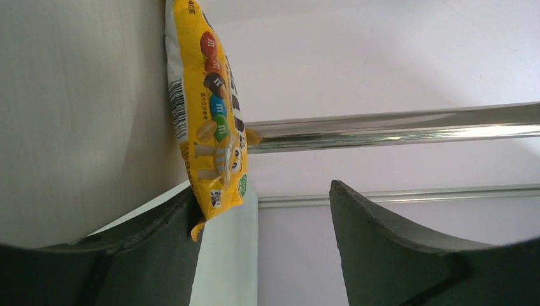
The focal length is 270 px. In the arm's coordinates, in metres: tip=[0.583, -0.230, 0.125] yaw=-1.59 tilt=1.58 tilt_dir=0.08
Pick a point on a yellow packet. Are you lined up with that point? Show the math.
Yellow packet: at (207, 116)
Where the gripper would land if it went straight down: (189, 192)
Error right in the picture ≈ -0.047 m (as if seen from straight overhead; perspective puts the point's pixel right of the landing spot)
Error up in the picture ≈ 0.004 m
Picture right, in the arm's axes = (cos(yaw), sin(yaw)) = (cos(-1.59), sin(-1.59)) = (-0.019, -1.000)
Picture up, in the arm's axes = (-sin(yaw), cos(yaw)) = (1.000, -0.019)
Move = error right × picture right + error up × picture up = -0.047 × (-0.019, -1.000) + 0.004 × (1.000, -0.019) = (0.005, 0.047) m
New position = tip + move = (0.583, -0.230) + (0.005, 0.047) = (0.588, -0.183) m
Length of the move = √(0.005² + 0.047²) = 0.047 m
Lined up (within 0.02 m)? 0.047 ≥ 0.02, so no
